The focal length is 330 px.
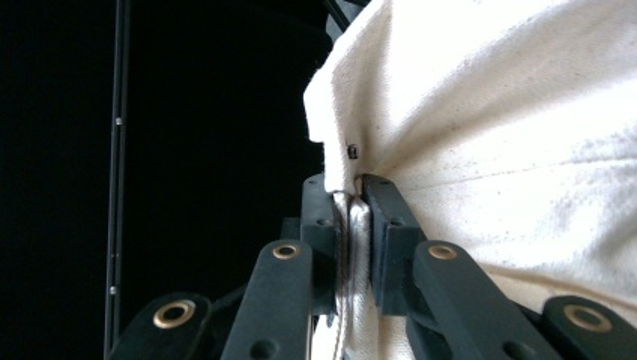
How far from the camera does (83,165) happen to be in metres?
0.899

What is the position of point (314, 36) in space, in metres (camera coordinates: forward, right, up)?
(1.313, -0.013, 0.577)

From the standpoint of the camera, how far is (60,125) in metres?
0.868

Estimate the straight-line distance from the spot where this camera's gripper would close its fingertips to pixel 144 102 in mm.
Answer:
1028

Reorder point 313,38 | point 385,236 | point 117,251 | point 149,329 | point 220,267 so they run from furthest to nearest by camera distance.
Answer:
point 313,38 → point 220,267 → point 117,251 → point 385,236 → point 149,329

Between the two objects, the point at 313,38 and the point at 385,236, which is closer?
the point at 385,236

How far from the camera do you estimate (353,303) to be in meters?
0.090

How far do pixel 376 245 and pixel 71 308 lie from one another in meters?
1.140

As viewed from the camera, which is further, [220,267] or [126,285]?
[220,267]

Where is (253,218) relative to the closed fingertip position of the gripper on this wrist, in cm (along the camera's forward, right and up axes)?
(106.7, -24.2, -13.3)

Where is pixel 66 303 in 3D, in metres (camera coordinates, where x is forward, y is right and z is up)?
(0.904, -0.700, -0.347)

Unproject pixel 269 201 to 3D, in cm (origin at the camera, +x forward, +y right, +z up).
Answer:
(121.1, -17.9, -8.2)

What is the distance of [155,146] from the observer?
98.9 cm

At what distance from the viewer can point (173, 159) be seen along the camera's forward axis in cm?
102.0

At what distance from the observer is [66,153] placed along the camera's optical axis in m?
0.879

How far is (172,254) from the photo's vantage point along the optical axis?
3.393 feet

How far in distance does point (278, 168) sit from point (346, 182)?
114.4 cm

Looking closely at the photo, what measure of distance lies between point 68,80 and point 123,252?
1.648 ft

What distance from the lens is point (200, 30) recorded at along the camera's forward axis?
104.5cm

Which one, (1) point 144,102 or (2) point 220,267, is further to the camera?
(2) point 220,267

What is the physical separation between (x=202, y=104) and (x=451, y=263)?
1102 mm

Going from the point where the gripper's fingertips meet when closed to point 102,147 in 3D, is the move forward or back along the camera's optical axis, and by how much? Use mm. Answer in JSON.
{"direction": "forward", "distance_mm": 806}

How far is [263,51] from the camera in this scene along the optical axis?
3.866 feet

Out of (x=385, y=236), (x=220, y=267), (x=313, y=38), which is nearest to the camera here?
(x=385, y=236)

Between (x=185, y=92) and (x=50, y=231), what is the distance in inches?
21.21

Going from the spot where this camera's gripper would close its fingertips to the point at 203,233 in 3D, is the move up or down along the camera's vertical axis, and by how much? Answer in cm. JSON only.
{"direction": "down", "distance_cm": 17.2}

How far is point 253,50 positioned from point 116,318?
96.8 cm
